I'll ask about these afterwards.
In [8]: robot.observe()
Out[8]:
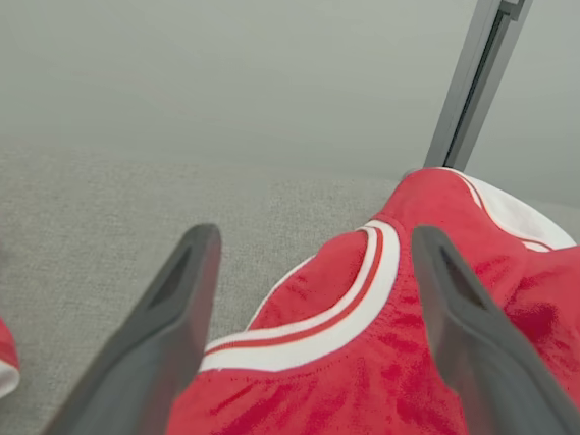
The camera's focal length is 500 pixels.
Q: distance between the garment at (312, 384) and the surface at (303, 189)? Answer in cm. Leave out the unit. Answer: 21.3
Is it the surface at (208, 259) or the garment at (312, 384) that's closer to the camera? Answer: surface at (208, 259)
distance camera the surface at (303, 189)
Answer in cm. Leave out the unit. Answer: 39.2
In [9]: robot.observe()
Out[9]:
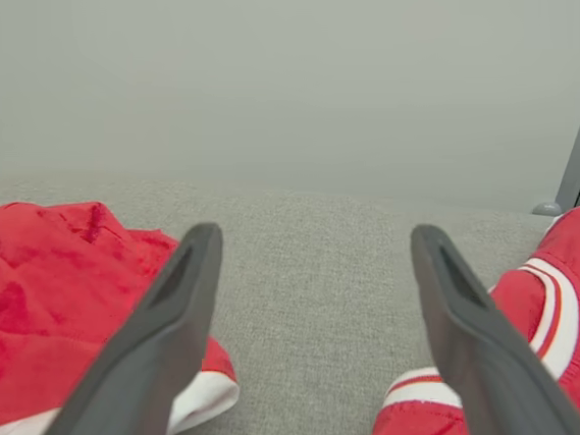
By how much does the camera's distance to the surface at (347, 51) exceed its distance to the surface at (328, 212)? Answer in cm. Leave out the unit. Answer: 23.7
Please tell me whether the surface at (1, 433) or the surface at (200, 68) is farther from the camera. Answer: surface at (200, 68)
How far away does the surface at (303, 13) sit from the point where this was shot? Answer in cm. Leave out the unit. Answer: 61.8
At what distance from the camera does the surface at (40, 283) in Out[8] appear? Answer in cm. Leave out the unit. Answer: 26.2
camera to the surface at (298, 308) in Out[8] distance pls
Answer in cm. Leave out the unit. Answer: 23.0
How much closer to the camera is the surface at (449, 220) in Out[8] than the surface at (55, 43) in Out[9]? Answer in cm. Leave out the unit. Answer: 41.5
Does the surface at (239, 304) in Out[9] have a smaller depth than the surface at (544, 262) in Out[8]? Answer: no
